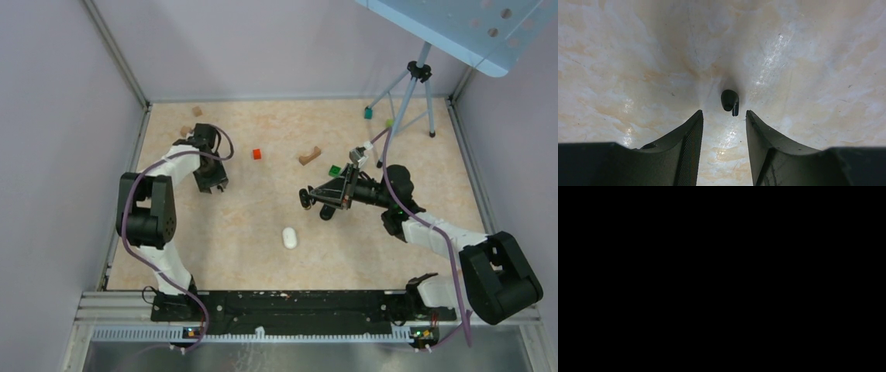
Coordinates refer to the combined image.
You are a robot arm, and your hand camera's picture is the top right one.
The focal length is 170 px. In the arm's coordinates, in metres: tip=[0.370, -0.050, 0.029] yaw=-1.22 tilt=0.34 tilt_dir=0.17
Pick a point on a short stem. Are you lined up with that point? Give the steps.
Short stem: pixel (729, 99)
Spot straight below the gripper: (723, 106)
Gap right in the image ≈ 0.004 m
Gap up in the image ≈ 0.014 m
Image right, in the arm's axes = (cos(yaw), sin(yaw)) = (cos(-1.22), sin(-1.22)) = (0.344, -0.939)
Image up, in the arm's axes = (-sin(yaw), cos(yaw)) = (0.939, 0.344)
Move = gap right × image right + gap up × image up = 0.004 × (0.344, -0.939) + 0.014 × (0.939, 0.344) = (0.015, 0.001) m
New position = tip + move = (0.370, -0.050) + (0.015, 0.001) = (0.385, -0.049) m
Distance to move = √(0.015² + 0.001²) = 0.015 m
Lined up (within 0.02 m)? 0.015 < 0.02, so yes
